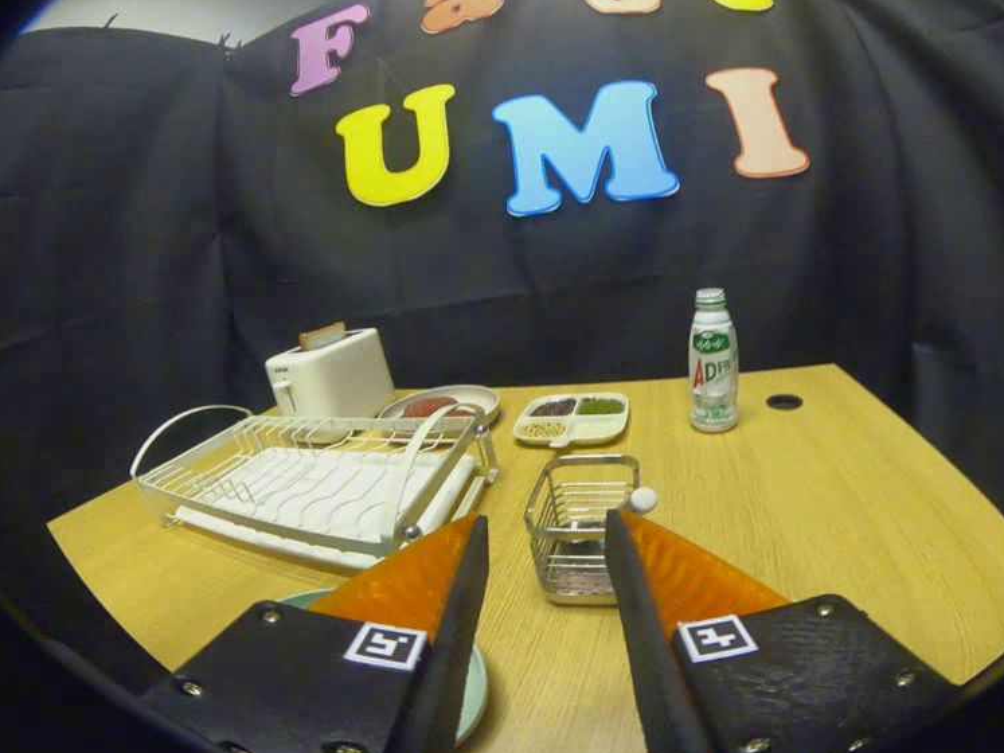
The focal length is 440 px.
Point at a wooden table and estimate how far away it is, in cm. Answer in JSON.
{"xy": [856, 517], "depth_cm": 28.6}
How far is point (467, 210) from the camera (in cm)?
84.0
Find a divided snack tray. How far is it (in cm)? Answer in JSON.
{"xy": [571, 417], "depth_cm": 61.4}
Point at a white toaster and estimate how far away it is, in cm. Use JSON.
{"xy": [329, 371], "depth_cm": 63.2}
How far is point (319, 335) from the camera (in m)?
0.69
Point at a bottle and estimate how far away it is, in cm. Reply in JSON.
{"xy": [714, 362], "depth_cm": 50.1}
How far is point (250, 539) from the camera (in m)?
0.32
